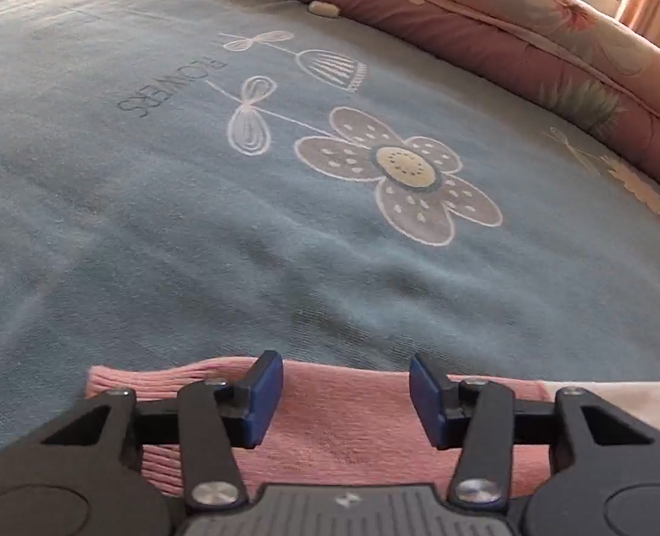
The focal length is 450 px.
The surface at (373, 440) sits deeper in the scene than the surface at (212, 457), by 10.7 centimeters.
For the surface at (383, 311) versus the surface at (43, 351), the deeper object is the surface at (383, 311).
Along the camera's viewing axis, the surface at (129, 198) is 23.8 centimeters out.
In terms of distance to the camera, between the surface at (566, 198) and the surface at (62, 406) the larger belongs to the surface at (566, 198).
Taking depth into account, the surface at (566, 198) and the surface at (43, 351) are 47.3 centimeters apart.
